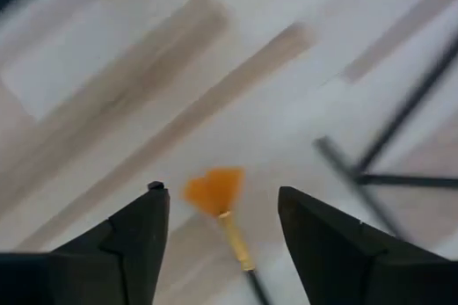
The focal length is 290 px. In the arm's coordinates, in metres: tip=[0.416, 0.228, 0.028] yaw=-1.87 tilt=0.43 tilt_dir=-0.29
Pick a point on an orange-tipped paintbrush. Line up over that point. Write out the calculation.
Orange-tipped paintbrush: pixel (213, 190)
Going straight down, the gripper lands at: (220, 190)
Error right in the picture ≈ -0.004 m
Error up in the picture ≈ 0.000 m
Picture right, in the arm's axes = (cos(yaw), sin(yaw)) = (cos(-1.87), sin(-1.87)) = (-0.295, -0.956)
Picture up, in the arm's axes = (-sin(yaw), cos(yaw)) = (0.956, -0.295)
Move = error right × picture right + error up × picture up = -0.004 × (-0.295, -0.956) + 0.000 × (0.956, -0.295) = (0.001, 0.004) m
New position = tip + move = (0.416, 0.228) + (0.001, 0.004) = (0.417, 0.232) m
Length of the move = √(0.001² + 0.004²) = 0.004 m
Lined up before moving (within 0.02 m)? 0.004 < 0.02, so yes
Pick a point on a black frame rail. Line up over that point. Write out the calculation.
Black frame rail: pixel (355, 174)
Going straight down, the gripper lands at: (220, 190)
Error right in the picture ≈ 0.069 m
Error up in the picture ≈ 0.009 m
Picture right, in the arm's axes = (cos(yaw), sin(yaw)) = (cos(-1.87), sin(-1.87)) = (-0.295, -0.956)
Picture up, in the arm's axes = (-sin(yaw), cos(yaw)) = (0.956, -0.295)
Move = error right × picture right + error up × picture up = 0.069 × (-0.295, -0.956) + 0.009 × (0.956, -0.295) = (-0.012, -0.069) m
New position = tip + move = (0.416, 0.228) + (-0.012, -0.069) = (0.404, 0.159) m
Length of the move = √((-0.012)² + (-0.069)²) = 0.070 m
Lined up before moving (within 0.02 m)? 0.070 ≥ 0.02, so no
